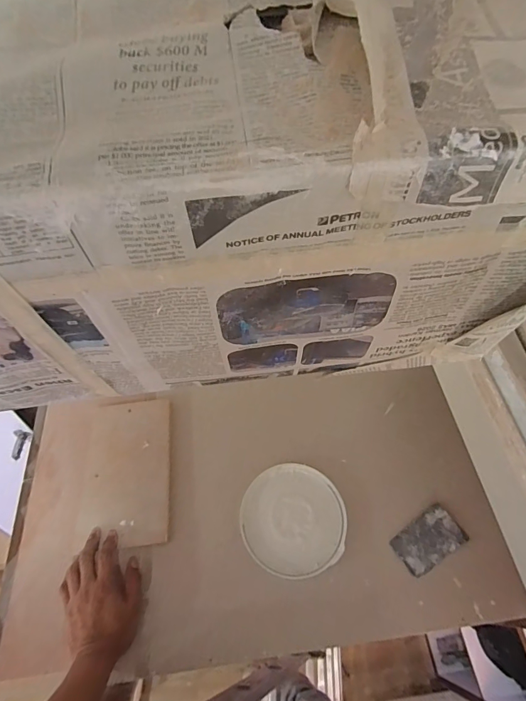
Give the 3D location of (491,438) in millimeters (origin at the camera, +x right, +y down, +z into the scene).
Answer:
(284, 109, 465)

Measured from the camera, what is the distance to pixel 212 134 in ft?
0.577

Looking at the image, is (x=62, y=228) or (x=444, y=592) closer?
(x=62, y=228)

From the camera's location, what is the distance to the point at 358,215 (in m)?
0.190

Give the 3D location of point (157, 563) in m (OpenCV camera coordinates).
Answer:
(-0.170, 0.346, 0.607)

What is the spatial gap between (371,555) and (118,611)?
1.288 feet

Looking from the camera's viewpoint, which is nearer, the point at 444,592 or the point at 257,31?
the point at 257,31

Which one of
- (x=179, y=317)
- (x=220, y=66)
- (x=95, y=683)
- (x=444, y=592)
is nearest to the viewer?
(x=220, y=66)

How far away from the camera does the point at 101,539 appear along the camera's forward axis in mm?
602

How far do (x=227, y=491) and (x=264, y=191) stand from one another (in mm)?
595

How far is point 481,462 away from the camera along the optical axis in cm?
48.4

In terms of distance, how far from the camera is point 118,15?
0.719 feet

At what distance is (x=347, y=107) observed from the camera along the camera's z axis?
184 millimetres

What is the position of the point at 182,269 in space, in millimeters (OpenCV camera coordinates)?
(-45, -45, 209)

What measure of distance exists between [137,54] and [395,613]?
2.353ft

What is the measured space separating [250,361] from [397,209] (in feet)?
0.548

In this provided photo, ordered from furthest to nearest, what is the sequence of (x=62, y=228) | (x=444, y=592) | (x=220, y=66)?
(x=444, y=592) > (x=220, y=66) > (x=62, y=228)

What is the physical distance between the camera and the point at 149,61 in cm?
19.4

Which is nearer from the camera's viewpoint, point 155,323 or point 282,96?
point 282,96

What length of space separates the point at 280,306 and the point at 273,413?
0.481m

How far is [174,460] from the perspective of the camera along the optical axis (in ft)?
2.284

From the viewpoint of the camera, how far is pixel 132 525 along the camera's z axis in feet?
2.042

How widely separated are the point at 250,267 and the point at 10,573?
0.699 m
